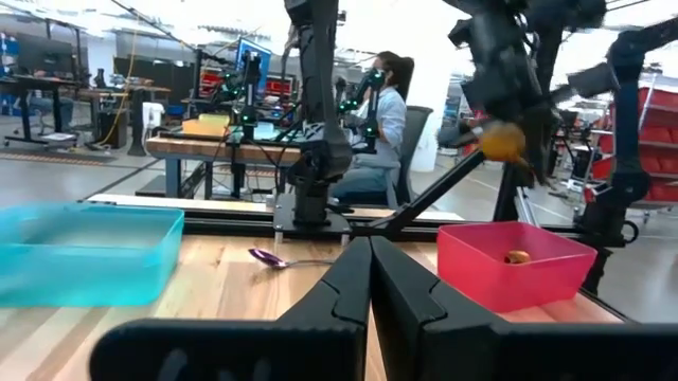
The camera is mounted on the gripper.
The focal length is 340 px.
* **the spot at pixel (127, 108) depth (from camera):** 455 cm
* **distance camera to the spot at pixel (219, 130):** 169 cm
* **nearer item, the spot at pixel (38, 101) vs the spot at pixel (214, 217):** The spot at pixel (214, 217)
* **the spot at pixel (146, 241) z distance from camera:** 44 cm
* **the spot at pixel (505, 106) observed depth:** 37 cm
